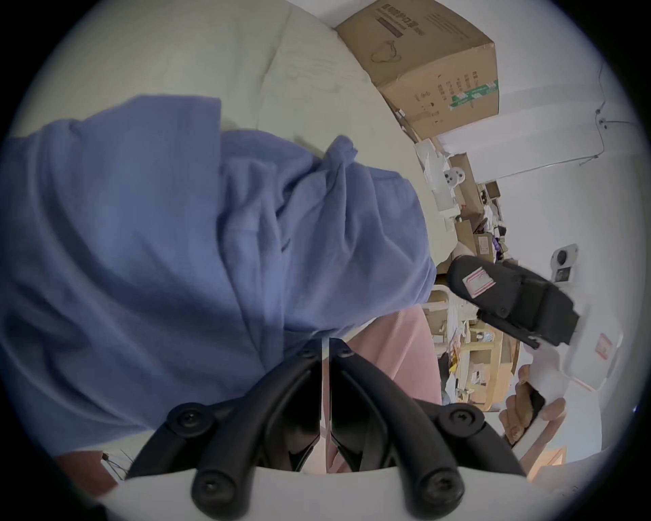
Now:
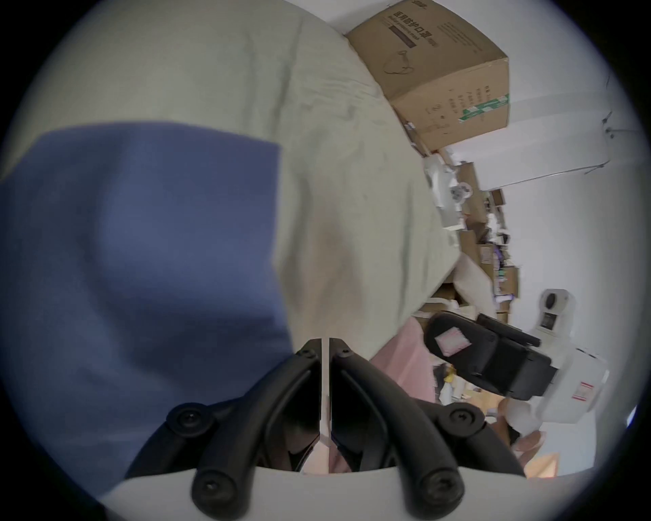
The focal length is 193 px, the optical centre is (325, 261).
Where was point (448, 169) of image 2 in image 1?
[440, 154]
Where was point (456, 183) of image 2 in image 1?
[449, 167]
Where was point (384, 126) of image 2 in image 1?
[372, 107]
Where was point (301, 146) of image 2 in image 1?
[284, 107]
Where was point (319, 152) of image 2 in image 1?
[302, 114]
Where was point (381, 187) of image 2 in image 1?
[369, 156]
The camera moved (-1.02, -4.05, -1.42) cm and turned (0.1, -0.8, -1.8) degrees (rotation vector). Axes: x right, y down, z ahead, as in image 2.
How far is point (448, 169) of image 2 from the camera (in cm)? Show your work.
Match in image 1: (440, 154)
Lens distortion: too large to triangulate
Depth ≈ 58.2 cm
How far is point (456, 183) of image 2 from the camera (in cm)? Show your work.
Match in image 1: (449, 167)
Lens distortion: too large to triangulate
Depth ≈ 58.3 cm
